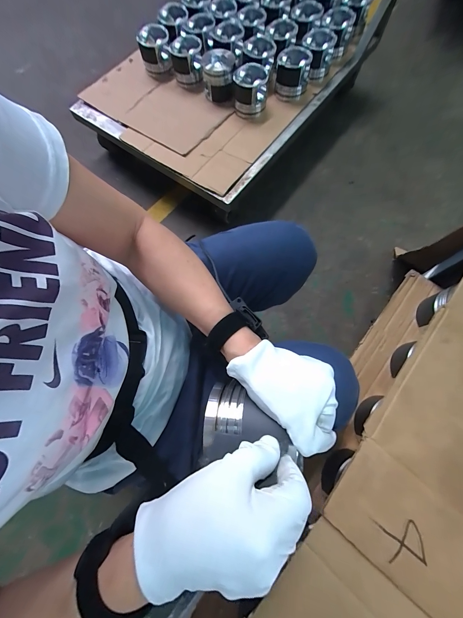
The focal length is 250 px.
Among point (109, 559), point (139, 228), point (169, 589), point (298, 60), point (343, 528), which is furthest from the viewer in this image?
point (298, 60)

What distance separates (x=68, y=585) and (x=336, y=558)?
0.308 m

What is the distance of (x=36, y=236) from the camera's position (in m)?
0.179

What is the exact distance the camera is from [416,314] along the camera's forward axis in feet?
1.712

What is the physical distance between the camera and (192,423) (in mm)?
374

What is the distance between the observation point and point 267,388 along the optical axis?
24.0 centimetres

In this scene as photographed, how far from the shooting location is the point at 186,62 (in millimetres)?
804

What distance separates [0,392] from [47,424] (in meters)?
0.040

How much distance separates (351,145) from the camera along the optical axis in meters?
1.121

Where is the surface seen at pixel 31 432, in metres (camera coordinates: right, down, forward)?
(-0.140, 0.086, 0.174)

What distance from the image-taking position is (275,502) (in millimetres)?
181

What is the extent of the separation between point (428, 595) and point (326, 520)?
13.3 cm

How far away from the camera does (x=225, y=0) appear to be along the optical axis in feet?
2.688

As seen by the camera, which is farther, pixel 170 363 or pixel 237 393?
pixel 170 363

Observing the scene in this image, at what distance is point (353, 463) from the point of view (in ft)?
1.147

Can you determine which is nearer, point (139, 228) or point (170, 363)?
point (139, 228)

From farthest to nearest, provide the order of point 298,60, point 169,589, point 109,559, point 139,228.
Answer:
point 298,60 → point 139,228 → point 109,559 → point 169,589

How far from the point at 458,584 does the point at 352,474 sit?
0.160 meters

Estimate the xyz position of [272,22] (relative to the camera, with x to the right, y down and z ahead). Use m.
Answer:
(0.132, -0.922, 0.803)

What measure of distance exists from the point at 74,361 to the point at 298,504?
8.00 inches

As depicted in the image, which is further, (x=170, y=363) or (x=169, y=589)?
(x=170, y=363)

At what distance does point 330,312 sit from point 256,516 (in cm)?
75.4

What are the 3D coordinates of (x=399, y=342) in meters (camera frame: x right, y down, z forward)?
(0.344, 0.069, 0.510)
